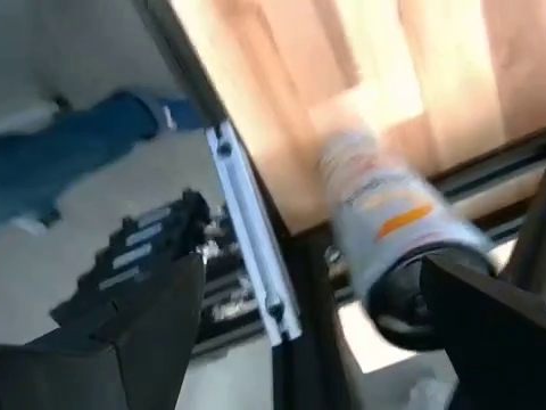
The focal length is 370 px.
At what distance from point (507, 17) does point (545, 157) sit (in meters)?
0.102

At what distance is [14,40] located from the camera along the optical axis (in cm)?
98.9

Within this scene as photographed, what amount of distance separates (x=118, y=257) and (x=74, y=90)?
0.855 metres

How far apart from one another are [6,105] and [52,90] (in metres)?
0.146

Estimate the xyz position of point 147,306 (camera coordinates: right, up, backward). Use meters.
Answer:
(-0.024, -0.020, -0.071)

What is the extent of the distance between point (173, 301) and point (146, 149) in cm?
112.9

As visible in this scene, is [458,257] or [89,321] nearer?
[89,321]

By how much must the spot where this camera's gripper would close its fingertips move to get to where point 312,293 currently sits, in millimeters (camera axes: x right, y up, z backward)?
(11, -38, -127)

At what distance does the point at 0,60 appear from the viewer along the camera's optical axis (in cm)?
101.2

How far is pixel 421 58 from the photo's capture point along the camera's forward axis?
0.250 metres

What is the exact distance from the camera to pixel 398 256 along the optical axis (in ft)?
0.429

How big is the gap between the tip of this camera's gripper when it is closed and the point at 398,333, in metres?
0.056

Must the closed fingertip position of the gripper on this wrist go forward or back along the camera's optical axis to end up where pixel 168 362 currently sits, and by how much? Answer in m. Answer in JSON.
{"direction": "back", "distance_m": 0.028}

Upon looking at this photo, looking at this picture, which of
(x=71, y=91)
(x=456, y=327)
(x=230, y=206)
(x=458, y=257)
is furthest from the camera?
(x=71, y=91)

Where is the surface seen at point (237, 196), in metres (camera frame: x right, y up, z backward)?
(-0.024, 0.006, -0.248)

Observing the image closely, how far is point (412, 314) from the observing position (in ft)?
0.449

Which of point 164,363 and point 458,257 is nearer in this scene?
point 164,363

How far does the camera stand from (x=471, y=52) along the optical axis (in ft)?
0.814

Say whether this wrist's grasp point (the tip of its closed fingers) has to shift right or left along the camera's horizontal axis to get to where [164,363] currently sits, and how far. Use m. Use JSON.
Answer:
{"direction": "left", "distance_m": 0.037}

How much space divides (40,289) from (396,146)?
1.484 m

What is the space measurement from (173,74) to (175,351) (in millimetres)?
211

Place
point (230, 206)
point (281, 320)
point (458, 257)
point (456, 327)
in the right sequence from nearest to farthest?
point (456, 327), point (458, 257), point (281, 320), point (230, 206)

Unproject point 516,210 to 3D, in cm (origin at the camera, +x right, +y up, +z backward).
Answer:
(19.5, -0.4, -28.5)

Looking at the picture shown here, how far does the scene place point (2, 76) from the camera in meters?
1.030

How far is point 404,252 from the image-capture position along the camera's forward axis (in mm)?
131

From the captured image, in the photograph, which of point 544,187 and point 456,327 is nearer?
point 456,327

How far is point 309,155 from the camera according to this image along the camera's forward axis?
10.98 inches
